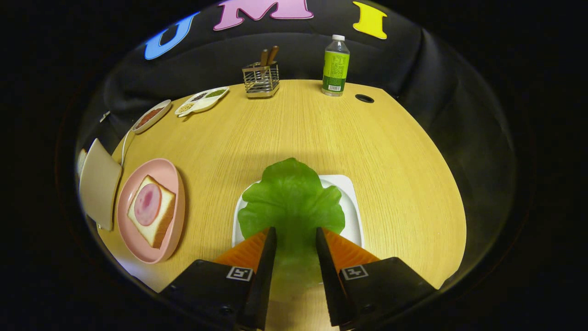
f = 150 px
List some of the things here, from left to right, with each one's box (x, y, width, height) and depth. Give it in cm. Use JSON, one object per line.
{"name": "white divided dish", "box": [174, 86, 55, 31], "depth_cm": 33.5}
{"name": "white plate", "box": [232, 175, 132, 73], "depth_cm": 14.1}
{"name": "metal wire basket", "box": [242, 61, 37, 37], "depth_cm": 31.1}

